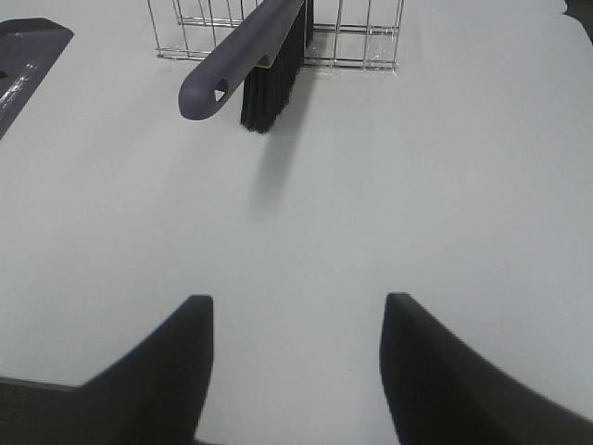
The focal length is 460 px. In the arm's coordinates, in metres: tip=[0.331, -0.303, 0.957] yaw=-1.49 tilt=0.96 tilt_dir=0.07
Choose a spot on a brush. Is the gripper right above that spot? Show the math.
Brush: at (246, 56)
Going straight down, the gripper lands: below the image
Gap right in the image ≈ -0.034 m
Gap up in the image ≈ 0.266 m
Image right, in the arm's axes = (cos(yaw), sin(yaw)) = (cos(-1.49), sin(-1.49)) = (0.081, -0.997)
Image up, in the arm's axes = (-sin(yaw), cos(yaw)) = (0.997, 0.081)
Move = gap right × image right + gap up × image up = -0.034 × (0.081, -0.997) + 0.266 × (0.997, 0.081) = (0.262, 0.055) m
Goal = tip + move = (0.331, -0.303) + (0.262, 0.055) = (0.593, -0.248) m
Distance to move = √(0.262² + 0.055²) = 0.268 m
Lined up (within 0.02 m)? 0.268 ≥ 0.02, so no
